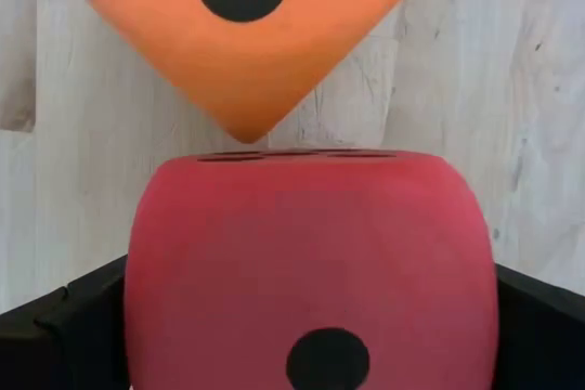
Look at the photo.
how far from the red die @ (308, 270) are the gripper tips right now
around 1.7 inches
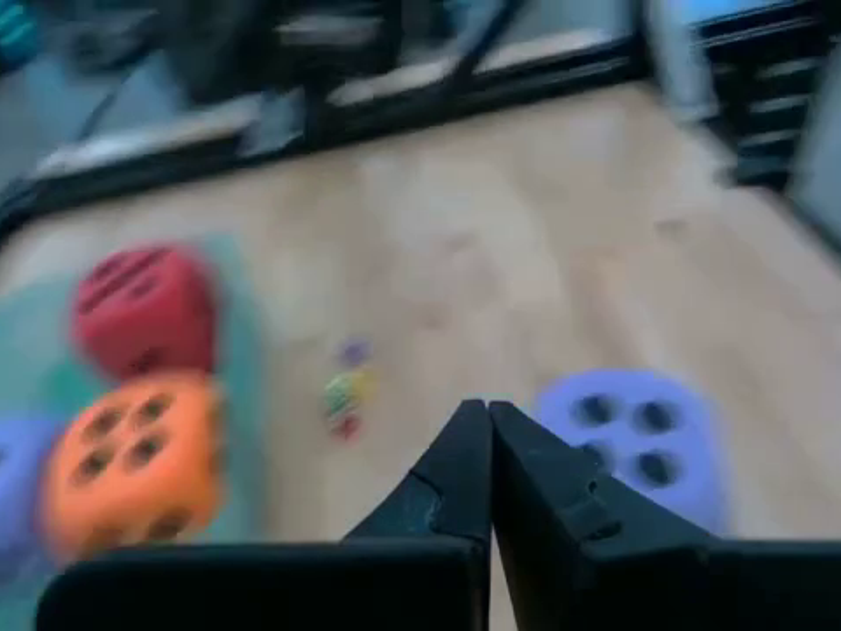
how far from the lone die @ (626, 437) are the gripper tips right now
around 5.8 inches
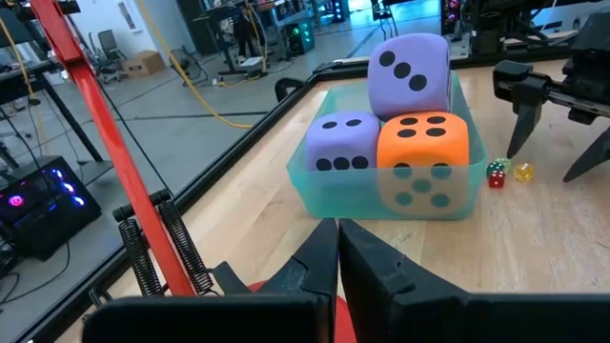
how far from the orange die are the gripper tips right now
around 7.5 inches
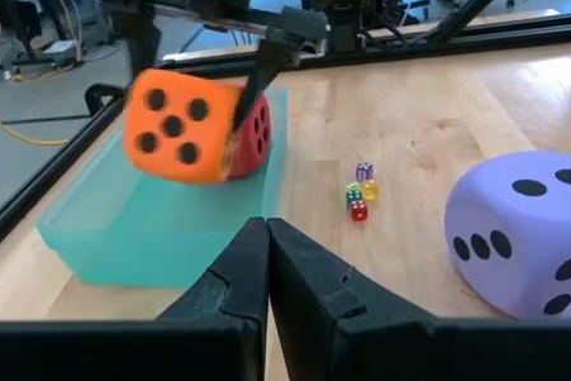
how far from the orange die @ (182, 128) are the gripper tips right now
around 8.7 inches
